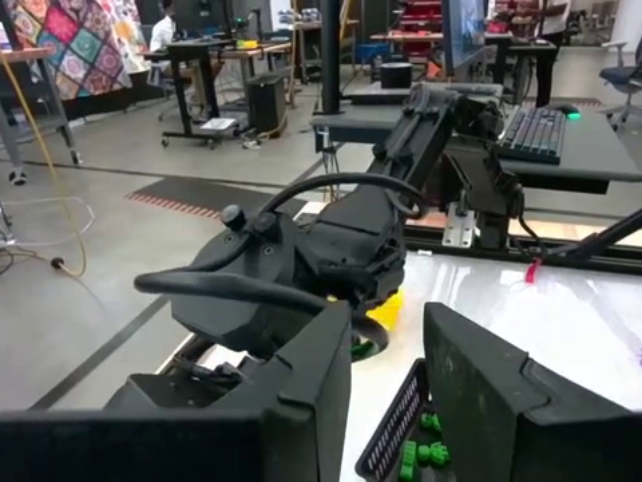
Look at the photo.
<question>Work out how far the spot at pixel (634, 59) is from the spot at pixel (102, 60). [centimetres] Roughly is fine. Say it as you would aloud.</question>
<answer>Six hundred centimetres</answer>
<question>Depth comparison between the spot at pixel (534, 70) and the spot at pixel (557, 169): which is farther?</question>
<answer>The spot at pixel (534, 70)</answer>
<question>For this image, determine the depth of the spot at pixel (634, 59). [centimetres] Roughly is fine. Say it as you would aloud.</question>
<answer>Four hundred ten centimetres</answer>
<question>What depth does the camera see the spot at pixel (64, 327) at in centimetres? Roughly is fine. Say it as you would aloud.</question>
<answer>Two hundred four centimetres</answer>
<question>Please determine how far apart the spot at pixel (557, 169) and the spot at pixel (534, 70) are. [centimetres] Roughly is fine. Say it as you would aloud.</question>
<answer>Three hundred forty-nine centimetres</answer>
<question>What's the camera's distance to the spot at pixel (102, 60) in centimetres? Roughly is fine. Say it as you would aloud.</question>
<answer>Five hundred fifty-one centimetres</answer>
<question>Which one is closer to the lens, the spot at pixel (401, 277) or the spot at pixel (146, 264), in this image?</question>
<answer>The spot at pixel (401, 277)</answer>
